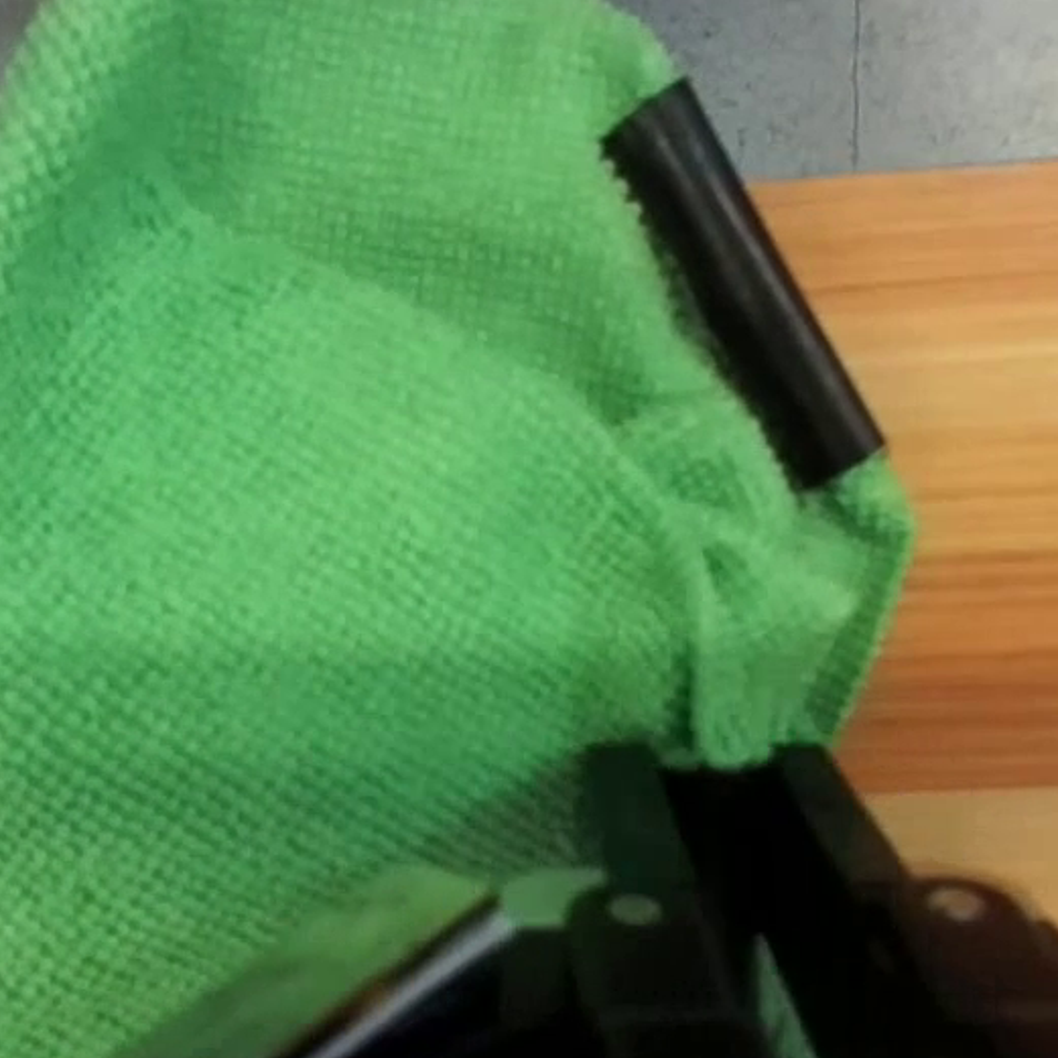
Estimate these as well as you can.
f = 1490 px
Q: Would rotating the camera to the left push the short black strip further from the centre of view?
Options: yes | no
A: yes
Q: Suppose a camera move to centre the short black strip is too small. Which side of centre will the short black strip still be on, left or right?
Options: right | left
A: right
